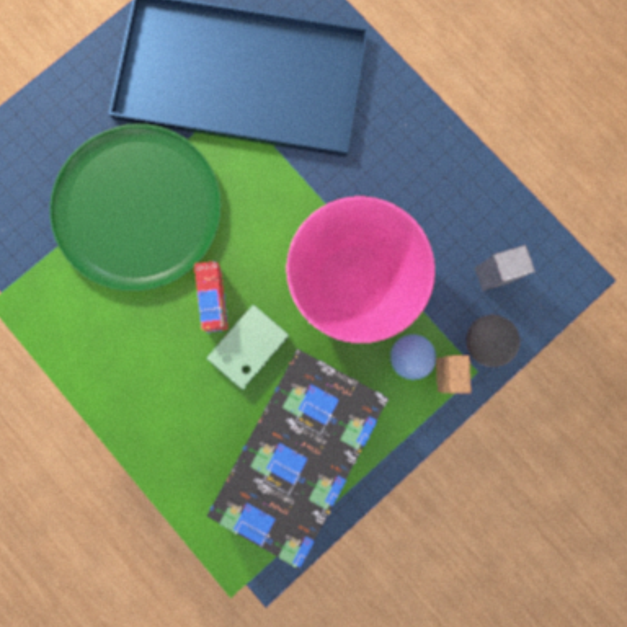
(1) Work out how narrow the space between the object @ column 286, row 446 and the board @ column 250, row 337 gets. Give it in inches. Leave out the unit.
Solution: 0.9
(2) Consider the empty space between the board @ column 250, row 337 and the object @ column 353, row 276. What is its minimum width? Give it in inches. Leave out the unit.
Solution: 1.8
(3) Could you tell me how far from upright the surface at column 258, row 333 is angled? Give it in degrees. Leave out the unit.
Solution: 90
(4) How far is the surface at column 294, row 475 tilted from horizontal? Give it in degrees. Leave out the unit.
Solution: 0
